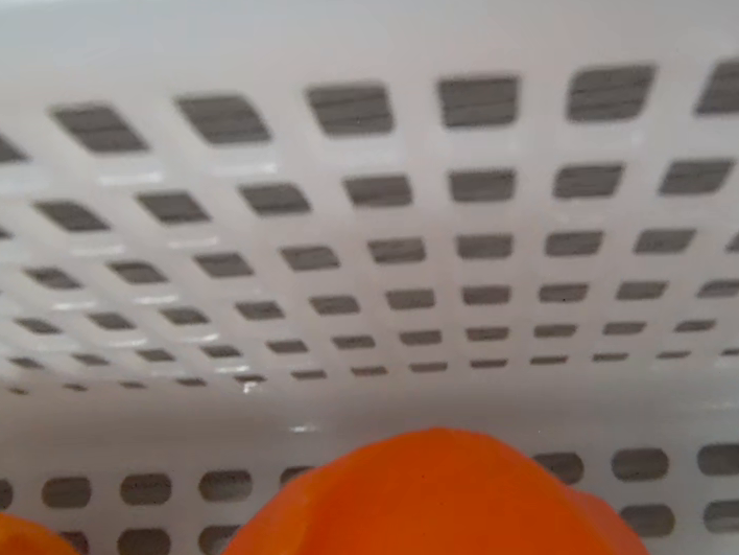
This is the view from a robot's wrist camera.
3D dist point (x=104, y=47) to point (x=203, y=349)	0.065 metres
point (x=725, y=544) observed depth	0.124 metres
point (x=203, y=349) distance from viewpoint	0.113 metres
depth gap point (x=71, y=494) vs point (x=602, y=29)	0.100 metres
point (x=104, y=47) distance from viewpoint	0.055 metres
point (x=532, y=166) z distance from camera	0.066 metres
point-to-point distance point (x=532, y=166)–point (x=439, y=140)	0.010 metres
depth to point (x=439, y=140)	0.063 metres
